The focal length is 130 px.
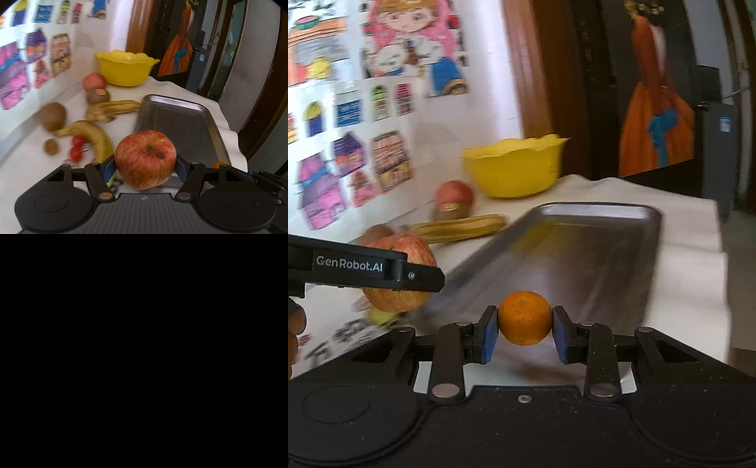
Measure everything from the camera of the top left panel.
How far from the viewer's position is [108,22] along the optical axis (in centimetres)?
38.8

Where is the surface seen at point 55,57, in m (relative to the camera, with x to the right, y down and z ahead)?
(-0.202, -0.151, 0.225)

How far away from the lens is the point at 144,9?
383 millimetres

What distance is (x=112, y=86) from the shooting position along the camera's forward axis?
0.432 m

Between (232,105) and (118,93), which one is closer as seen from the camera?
(118,93)

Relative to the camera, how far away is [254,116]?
74.7 centimetres

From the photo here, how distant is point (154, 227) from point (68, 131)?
23.6 centimetres

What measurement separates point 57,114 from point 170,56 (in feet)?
2.885

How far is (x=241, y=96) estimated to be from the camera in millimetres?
1045

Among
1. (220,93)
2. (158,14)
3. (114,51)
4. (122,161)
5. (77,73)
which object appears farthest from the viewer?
(220,93)

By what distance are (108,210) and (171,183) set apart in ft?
0.539

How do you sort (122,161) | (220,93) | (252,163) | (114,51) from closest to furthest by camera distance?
(122,161) < (114,51) < (252,163) < (220,93)

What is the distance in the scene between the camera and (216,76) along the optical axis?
2.025 m

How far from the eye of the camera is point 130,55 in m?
0.497

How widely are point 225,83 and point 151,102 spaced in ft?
4.947

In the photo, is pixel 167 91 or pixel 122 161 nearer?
pixel 122 161

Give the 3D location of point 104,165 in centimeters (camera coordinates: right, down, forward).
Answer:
(-3.5, 3.5, 10.8)

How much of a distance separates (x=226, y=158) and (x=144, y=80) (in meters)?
0.353

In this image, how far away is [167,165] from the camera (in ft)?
0.385

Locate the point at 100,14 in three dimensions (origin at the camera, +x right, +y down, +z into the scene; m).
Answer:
(-0.151, -0.372, 0.314)

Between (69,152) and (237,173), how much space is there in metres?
0.217

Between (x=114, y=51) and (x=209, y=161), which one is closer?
(x=209, y=161)

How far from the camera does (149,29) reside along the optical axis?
483 millimetres
